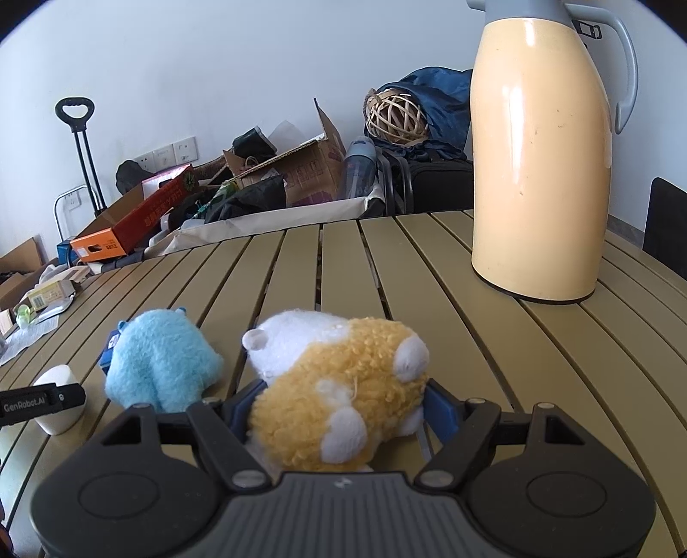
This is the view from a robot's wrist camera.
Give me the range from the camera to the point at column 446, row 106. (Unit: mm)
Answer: About 719 mm from the camera.
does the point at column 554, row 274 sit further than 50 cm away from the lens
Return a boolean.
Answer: false
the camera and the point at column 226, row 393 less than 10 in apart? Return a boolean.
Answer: true
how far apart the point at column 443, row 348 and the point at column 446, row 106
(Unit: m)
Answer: Roughly 0.798 m.
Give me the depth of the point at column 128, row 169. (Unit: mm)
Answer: The point at column 128, row 169 sits about 849 mm away.
